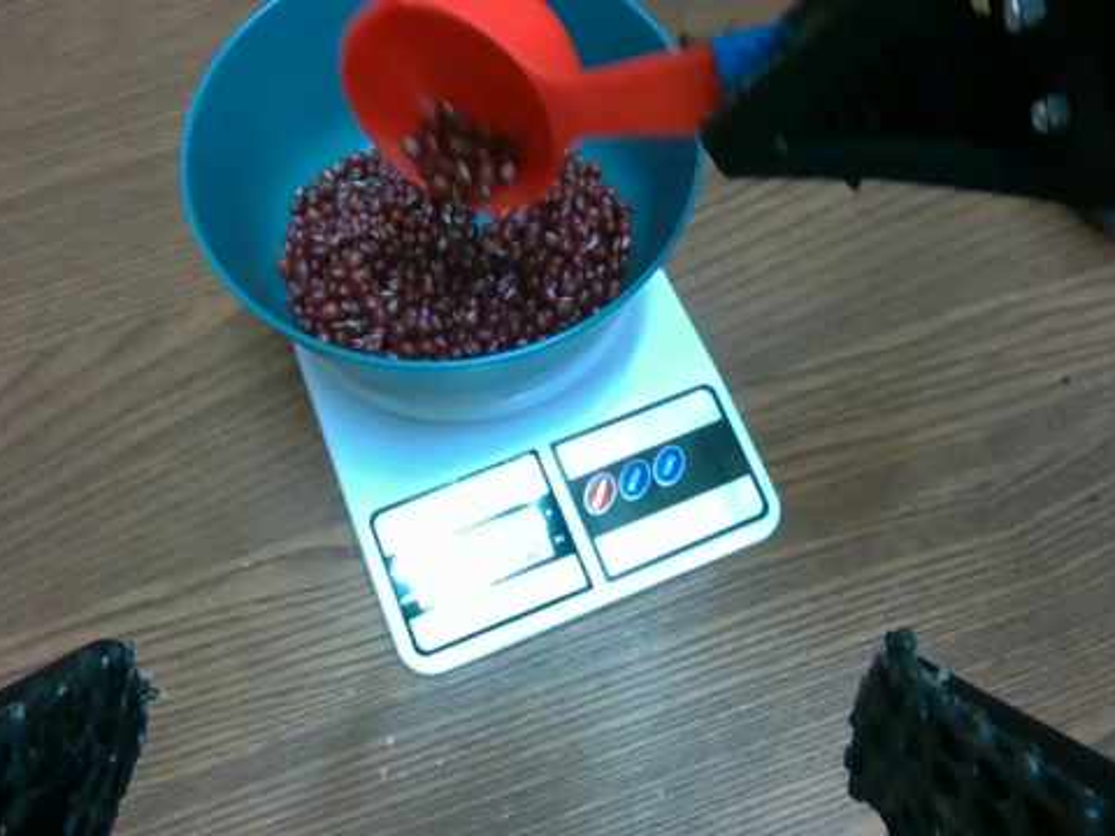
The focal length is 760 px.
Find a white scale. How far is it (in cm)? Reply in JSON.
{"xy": [533, 509], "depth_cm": 28.3}
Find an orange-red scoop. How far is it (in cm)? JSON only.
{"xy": [470, 54], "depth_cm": 18.7}
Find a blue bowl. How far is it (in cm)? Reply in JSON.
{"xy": [272, 126], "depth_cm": 27.9}
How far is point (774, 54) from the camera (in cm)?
14.8
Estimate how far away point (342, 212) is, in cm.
29.2
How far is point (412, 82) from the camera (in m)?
0.201
